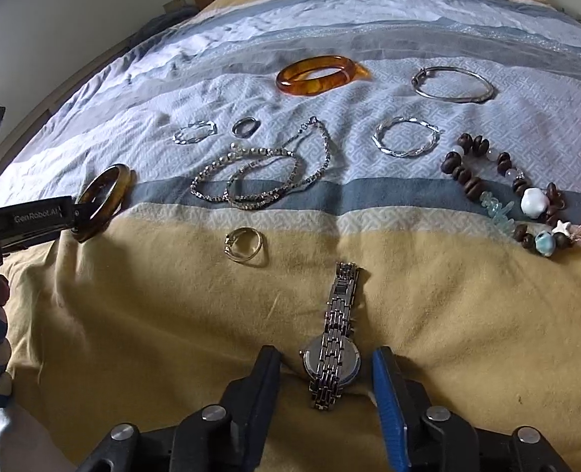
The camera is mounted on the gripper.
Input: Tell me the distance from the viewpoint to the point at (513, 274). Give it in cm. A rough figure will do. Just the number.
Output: 10
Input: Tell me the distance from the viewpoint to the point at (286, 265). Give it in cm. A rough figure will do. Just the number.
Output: 14
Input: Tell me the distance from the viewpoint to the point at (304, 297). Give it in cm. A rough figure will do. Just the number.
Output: 13
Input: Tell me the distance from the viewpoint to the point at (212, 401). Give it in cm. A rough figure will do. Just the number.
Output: 10
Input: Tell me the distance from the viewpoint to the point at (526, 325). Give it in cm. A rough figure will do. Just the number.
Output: 9
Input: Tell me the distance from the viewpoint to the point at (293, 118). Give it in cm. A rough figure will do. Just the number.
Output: 22
